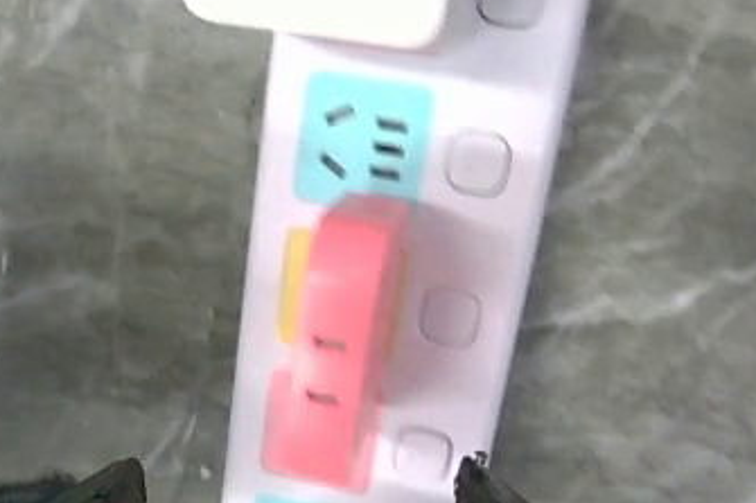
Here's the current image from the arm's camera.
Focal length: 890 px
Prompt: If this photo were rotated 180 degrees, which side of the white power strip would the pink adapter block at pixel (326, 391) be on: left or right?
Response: right

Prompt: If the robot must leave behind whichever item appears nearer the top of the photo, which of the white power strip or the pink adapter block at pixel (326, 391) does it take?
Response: the pink adapter block

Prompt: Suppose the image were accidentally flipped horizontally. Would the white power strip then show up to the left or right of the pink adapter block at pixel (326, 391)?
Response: left

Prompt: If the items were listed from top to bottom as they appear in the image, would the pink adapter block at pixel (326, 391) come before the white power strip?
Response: no

